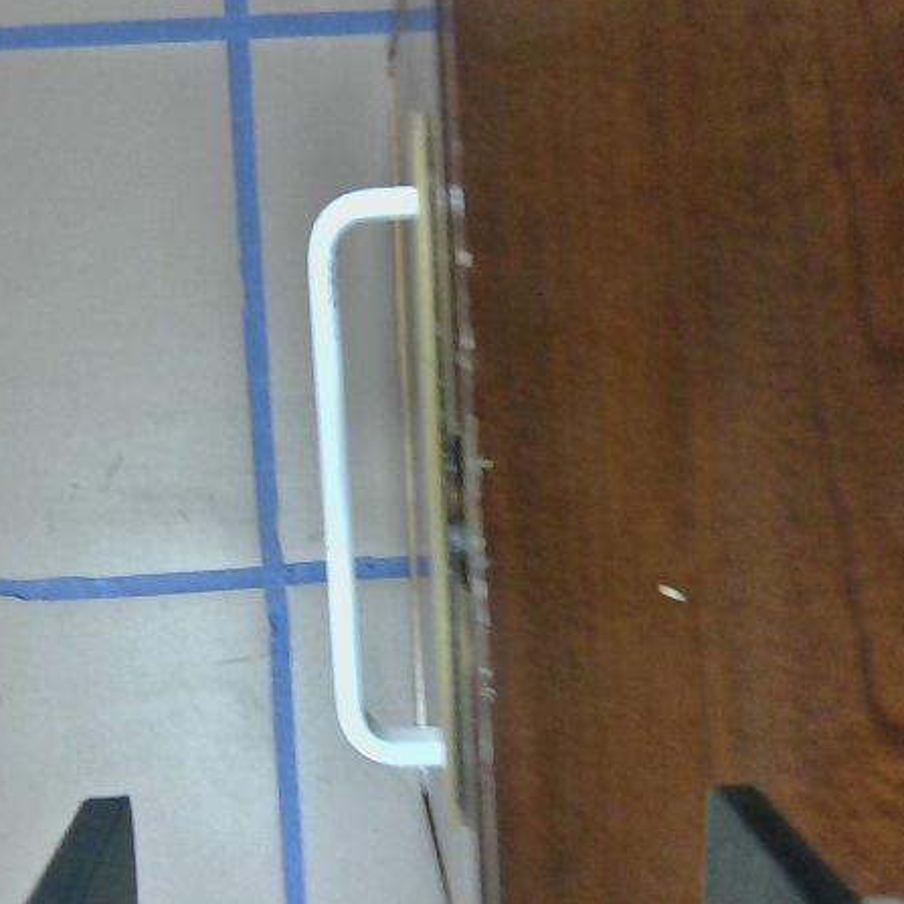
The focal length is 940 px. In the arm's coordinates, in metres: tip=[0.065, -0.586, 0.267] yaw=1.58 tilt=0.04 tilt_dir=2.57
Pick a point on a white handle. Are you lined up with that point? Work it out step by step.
White handle: at (387, 745)
Where the gripper would land: (359, 554)
Gap right in the picture ≈ 0.003 m
Gap up in the picture ≈ -0.033 m
Picture right, in the arm's axes = (cos(yaw), sin(yaw)) = (cos(1.58), sin(1.58)) = (-0.009, 1.000)
Picture up, in the arm's axes = (-sin(yaw), cos(yaw)) = (-1.000, -0.009)
Move = gap right × picture right + gap up × picture up = 0.003 × (-0.009, 1.000) + (-0.033) × (-1.000, -0.009) = (0.033, 0.003) m
New position = tip + move = (0.065, -0.586) + (0.033, 0.003) = (0.098, -0.583) m
Length of the move = √(0.033² + 0.003²) = 0.033 m
Lined up (within 0.02 m)? 0.033 ≥ 0.02, so no
